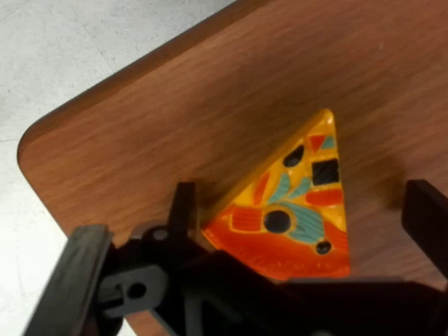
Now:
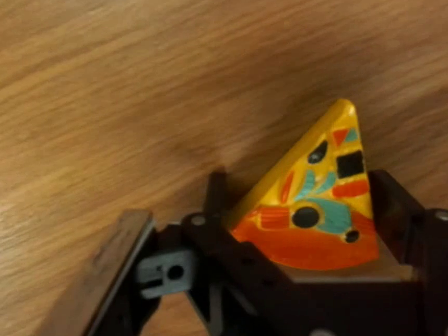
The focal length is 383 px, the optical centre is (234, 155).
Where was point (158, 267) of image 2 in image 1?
on the gripper
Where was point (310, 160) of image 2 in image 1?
moved
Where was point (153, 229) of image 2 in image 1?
on the gripper
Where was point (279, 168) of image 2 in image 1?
moved
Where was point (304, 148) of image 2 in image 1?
moved
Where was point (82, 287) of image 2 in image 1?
on the gripper
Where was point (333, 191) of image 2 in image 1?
moved
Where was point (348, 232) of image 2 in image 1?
moved
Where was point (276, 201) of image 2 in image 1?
moved
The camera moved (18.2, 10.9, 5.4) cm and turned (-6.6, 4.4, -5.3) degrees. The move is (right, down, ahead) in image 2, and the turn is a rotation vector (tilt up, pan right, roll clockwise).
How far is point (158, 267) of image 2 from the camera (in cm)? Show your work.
Same point in image 1: it moves with the camera, so can't triangulate
Depth by eye ≈ 11.2 cm
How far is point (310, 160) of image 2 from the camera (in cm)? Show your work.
Same point in image 1: it moved, so can't triangulate
Depth by eye ≈ 14.5 cm
